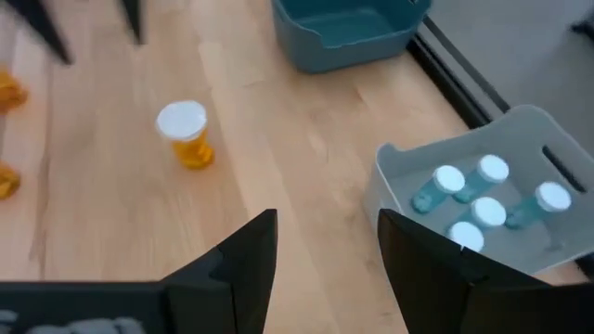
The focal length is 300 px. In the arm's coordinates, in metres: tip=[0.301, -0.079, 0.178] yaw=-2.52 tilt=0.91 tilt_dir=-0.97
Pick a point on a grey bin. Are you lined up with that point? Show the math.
Grey bin: at (520, 130)
Going straight down, the gripper lands at: (302, 299)
Error right in the picture ≈ 0.229 m
Error up in the picture ≈ 0.160 m
Picture right, in the arm's axes = (cos(yaw), sin(yaw)) = (cos(-2.52), sin(-2.52)) = (-0.813, -0.582)
Picture up, in the arm's axes = (-sin(yaw), cos(yaw)) = (0.582, -0.813)
Move = error right × picture right + error up × picture up = 0.229 × (-0.813, -0.582) + 0.160 × (0.582, -0.813) = (-0.093, -0.263) m
New position = tip + move = (0.301, -0.079) + (-0.093, -0.263) = (0.208, -0.342) m
Distance to move = √((-0.093)² + (-0.263)²) = 0.279 m
Lined up (within 0.02 m)? 0.279 ≥ 0.02, so no
